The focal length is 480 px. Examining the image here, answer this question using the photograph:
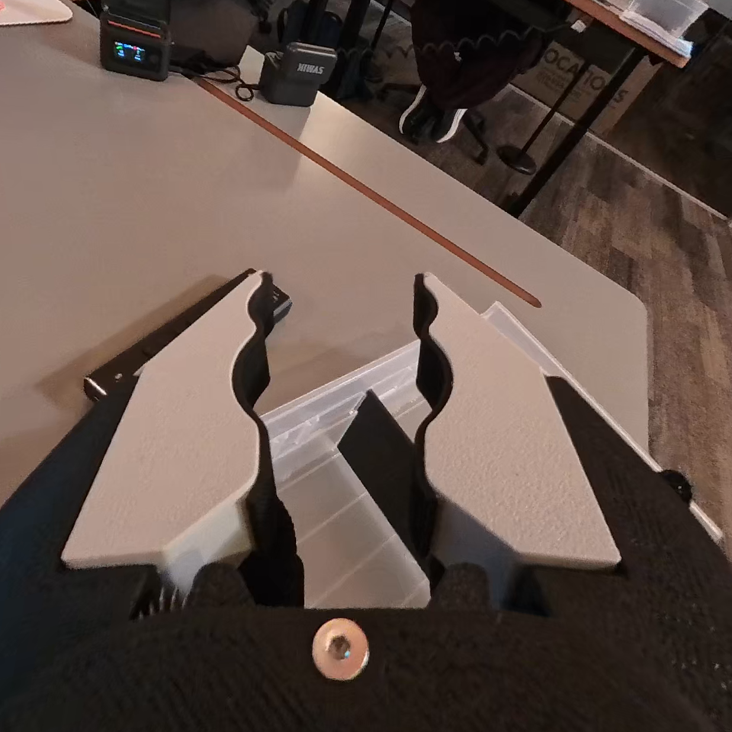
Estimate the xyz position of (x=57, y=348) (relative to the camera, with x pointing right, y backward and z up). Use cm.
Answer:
(-22.1, -32.5, 1.5)

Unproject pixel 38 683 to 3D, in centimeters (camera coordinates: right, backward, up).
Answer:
(-3.4, -5.1, -3.2)

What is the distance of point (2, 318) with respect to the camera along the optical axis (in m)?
0.320

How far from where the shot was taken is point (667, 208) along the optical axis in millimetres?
3175

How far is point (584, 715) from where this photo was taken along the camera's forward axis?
50mm

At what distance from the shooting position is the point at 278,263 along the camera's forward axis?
460 millimetres

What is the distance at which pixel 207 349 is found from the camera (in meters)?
0.099

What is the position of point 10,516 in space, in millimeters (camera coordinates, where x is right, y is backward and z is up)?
(-51, -68, -21)

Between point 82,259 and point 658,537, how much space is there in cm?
42.3

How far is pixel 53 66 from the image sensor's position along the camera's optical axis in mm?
485

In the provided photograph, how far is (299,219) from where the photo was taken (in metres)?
0.507

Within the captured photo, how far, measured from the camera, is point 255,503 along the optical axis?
0.240 ft

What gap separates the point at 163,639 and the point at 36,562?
2.4 centimetres

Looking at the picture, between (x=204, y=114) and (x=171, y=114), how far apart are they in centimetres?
4.1

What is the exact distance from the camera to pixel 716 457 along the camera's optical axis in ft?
5.911

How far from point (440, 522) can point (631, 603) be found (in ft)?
0.081

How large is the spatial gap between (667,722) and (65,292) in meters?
0.407
